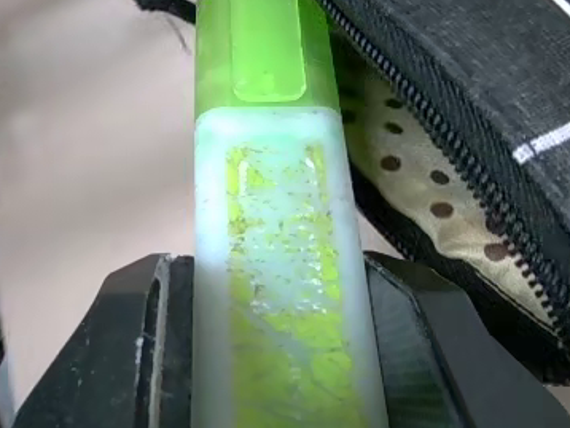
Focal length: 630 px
Next: pixel (x=75, y=134) or pixel (x=379, y=326), which is closer to the camera?
Answer: Pixel (x=379, y=326)
0.04 m: is pixel (x=550, y=182) farther than that from the camera?
Answer: Yes
which one closer to camera, pixel (x=206, y=123) or pixel (x=448, y=393)?
Answer: Pixel (x=448, y=393)
what is distance between pixel (x=206, y=123) and pixel (x=75, y=134)
Answer: 0.149 m
